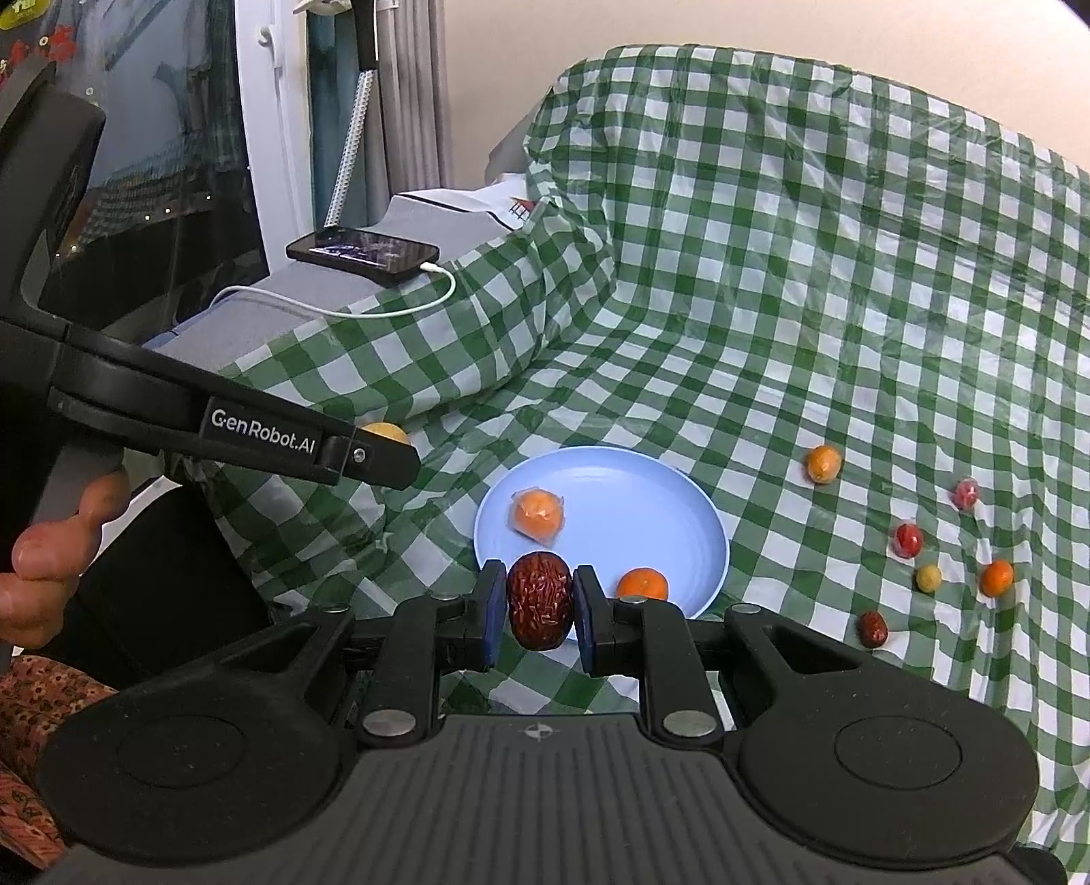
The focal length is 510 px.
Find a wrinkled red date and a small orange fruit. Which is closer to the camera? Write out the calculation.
Wrinkled red date: at (539, 582), depth: about 12.3 cm
Small orange fruit: at (641, 582), depth: about 34.8 cm
Compare the depths: 12.3 < 34.8
Closer: wrinkled red date
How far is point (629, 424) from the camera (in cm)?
52.4
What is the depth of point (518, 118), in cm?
90.9
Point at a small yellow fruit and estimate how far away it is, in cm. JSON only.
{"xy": [928, 576], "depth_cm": 34.8}
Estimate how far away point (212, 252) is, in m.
1.341
